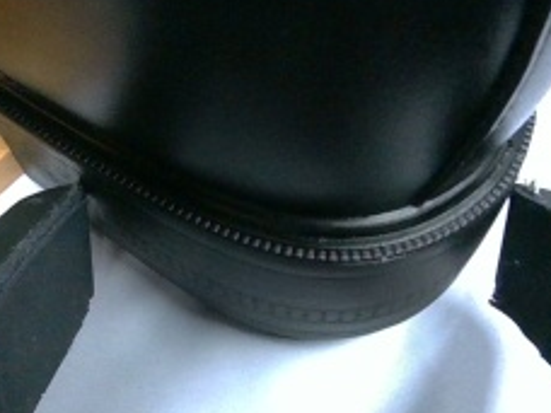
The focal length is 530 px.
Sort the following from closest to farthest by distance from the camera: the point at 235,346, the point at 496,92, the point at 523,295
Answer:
1. the point at 496,92
2. the point at 523,295
3. the point at 235,346

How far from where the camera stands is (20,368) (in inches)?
2.73

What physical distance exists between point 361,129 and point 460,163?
0.54 inches

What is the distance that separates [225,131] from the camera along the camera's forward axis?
0.247 feet

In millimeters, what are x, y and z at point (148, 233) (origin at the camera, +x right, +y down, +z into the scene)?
(-20, 4, 84)

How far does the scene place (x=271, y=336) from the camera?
0.111 m

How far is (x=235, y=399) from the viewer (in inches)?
4.14

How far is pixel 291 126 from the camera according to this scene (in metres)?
0.071

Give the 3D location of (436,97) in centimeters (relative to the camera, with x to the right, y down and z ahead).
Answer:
(2.0, -1.4, 6.7)

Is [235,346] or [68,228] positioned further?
[235,346]

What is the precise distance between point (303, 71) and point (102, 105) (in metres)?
0.029

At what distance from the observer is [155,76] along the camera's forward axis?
0.235 feet

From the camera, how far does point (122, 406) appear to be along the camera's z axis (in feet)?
0.340

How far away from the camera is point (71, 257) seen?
0.275 feet

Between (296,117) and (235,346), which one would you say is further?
(235,346)

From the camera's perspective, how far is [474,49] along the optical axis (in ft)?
0.205

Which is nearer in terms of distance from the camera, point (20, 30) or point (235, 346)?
point (20, 30)

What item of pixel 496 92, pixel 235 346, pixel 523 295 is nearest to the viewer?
pixel 496 92

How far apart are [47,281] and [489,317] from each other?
0.291ft

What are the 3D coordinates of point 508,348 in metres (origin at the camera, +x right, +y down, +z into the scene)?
(0.048, 0.029, 0.112)

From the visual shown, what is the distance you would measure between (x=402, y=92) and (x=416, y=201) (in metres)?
0.016

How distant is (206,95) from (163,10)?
0.013 meters
